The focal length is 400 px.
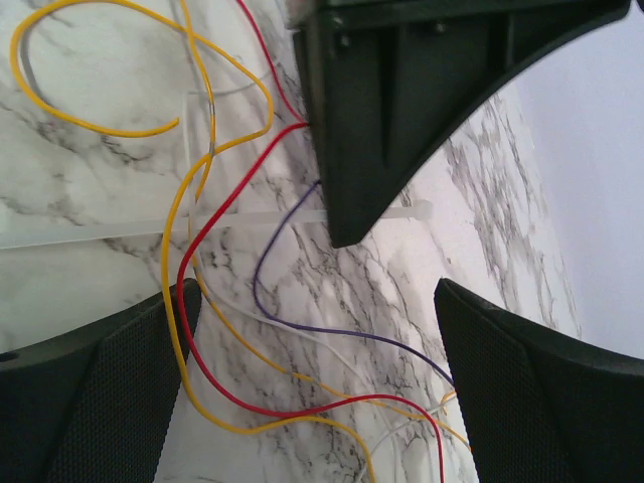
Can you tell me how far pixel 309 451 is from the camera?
0.585 ft

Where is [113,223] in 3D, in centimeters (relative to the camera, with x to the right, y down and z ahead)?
(-7.4, -0.7, 13.8)

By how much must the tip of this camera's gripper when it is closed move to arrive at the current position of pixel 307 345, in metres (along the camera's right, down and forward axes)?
(-0.002, 0.031, 0.040)

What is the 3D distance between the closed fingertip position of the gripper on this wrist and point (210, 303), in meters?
0.041

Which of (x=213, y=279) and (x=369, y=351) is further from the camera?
(x=369, y=351)

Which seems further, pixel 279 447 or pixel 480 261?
pixel 480 261

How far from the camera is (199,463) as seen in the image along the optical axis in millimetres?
144

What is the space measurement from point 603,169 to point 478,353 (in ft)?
1.672

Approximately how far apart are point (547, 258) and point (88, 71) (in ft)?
1.559

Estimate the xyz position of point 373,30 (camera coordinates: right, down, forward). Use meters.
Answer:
(0.014, -0.059, 0.109)

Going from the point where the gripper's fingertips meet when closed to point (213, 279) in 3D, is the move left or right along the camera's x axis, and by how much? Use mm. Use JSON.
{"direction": "left", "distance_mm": 39}

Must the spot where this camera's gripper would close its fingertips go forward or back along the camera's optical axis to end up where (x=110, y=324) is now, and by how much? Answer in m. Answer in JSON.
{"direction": "back", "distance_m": 0.050}

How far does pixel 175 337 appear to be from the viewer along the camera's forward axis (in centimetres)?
12.5

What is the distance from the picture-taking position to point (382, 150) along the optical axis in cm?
13.7

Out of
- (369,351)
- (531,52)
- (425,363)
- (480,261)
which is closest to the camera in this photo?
(531,52)

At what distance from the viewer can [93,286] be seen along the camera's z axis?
0.428 ft

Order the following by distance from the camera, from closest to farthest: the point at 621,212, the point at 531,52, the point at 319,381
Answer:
the point at 531,52 → the point at 319,381 → the point at 621,212

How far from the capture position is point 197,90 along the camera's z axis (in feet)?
0.563

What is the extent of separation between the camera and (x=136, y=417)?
0.332 ft

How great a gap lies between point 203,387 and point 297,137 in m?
0.130

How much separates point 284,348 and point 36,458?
0.116 metres

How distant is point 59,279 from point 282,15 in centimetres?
17.7

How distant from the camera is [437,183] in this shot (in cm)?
30.4

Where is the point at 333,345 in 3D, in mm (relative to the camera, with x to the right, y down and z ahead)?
(5, 52, 201)

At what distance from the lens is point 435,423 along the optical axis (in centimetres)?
24.5

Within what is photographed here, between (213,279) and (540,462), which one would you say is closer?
(540,462)

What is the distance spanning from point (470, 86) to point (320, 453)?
0.546ft
